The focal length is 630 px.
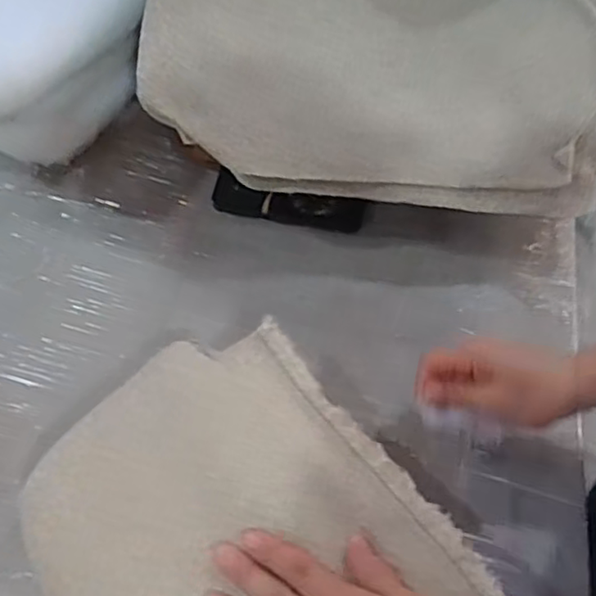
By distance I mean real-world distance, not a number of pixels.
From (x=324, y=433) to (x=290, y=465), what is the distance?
0.125 ft

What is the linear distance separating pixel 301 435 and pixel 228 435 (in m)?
0.060

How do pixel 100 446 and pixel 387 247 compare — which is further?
pixel 387 247

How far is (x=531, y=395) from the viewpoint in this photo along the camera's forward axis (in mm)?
515

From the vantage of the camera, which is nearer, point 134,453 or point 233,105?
point 134,453

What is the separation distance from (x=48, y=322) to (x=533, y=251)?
507mm

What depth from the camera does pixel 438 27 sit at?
0.628 metres

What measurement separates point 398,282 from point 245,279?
0.159m

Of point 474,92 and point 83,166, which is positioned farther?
point 83,166

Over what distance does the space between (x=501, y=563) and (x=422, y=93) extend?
1.425 ft

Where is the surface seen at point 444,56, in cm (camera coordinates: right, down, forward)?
(15.1, -24.8, 62.1)

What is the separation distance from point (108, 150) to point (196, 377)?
0.311 metres

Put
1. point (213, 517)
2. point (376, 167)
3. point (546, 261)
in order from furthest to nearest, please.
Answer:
1. point (546, 261)
2. point (376, 167)
3. point (213, 517)

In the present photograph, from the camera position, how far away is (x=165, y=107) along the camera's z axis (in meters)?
0.594

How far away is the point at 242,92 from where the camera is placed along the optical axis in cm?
60.6

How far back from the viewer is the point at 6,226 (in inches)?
27.34

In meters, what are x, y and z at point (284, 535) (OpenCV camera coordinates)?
(-0.009, 0.182, 0.519)

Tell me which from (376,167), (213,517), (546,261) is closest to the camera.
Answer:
(213,517)

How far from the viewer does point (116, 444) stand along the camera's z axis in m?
0.538

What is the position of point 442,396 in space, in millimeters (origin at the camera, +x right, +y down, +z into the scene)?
(122, 81, 541)

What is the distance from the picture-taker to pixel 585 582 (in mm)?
565

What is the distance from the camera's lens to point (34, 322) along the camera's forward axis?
65.7cm

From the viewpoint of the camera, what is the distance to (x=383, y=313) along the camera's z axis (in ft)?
2.126
